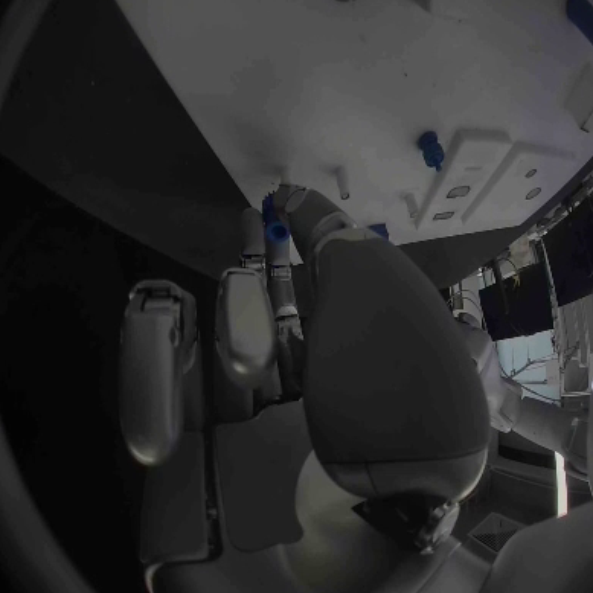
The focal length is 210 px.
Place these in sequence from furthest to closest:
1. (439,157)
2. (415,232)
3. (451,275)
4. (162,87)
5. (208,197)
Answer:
(451,275) > (415,232) > (208,197) > (439,157) > (162,87)

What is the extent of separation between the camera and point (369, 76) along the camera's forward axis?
0.237ft

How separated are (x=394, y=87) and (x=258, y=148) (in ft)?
0.271

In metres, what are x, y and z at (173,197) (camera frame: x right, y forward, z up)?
(-0.101, 0.142, 0.062)

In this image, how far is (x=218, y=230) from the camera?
194 millimetres

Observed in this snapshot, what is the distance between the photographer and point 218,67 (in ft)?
0.216

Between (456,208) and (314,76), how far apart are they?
0.591 ft

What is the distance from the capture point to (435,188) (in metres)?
0.140

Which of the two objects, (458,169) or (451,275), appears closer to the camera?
(458,169)

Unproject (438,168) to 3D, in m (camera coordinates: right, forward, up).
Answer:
(0.089, 0.100, 0.065)

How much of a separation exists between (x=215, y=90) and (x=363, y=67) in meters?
0.071

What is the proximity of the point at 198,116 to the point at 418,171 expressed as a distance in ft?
0.511

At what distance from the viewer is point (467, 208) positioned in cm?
16.7

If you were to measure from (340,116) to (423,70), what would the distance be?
4.9cm

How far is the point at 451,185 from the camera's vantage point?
0.430 ft

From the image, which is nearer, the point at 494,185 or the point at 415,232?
the point at 494,185

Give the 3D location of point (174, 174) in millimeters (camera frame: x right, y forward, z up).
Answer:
(-88, 122, 67)

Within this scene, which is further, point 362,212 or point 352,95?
point 362,212

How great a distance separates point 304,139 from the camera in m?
0.108

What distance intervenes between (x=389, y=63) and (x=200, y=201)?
0.500 feet

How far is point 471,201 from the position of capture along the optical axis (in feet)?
0.511

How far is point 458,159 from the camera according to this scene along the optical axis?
4.13 inches

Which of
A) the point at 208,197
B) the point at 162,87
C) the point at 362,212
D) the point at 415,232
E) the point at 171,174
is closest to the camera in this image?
the point at 162,87
